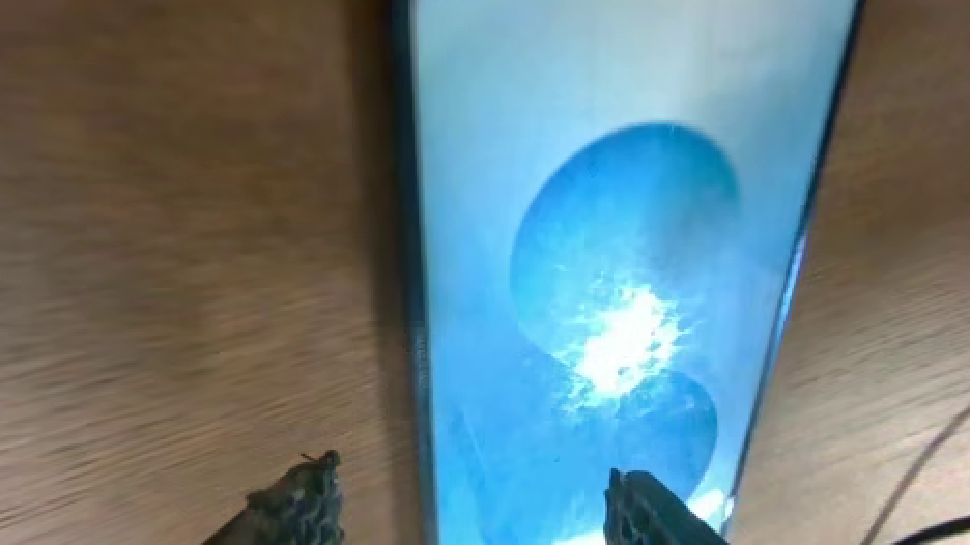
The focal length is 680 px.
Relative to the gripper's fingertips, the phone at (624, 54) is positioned 2.0 cm right, 5.7 cm up and 2.8 cm forward.
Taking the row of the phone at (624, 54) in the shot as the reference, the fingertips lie below it.
